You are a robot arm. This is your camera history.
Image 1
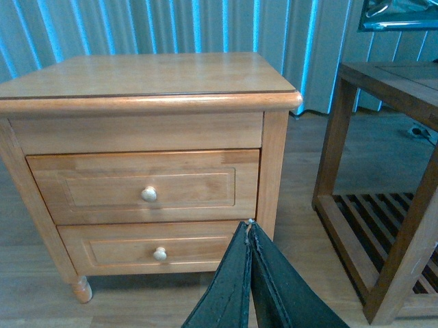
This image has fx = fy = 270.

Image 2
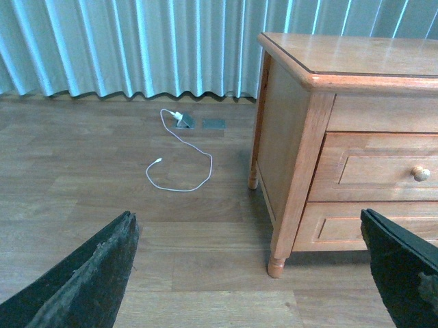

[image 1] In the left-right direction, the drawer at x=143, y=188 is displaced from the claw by 13.8 centimetres left.
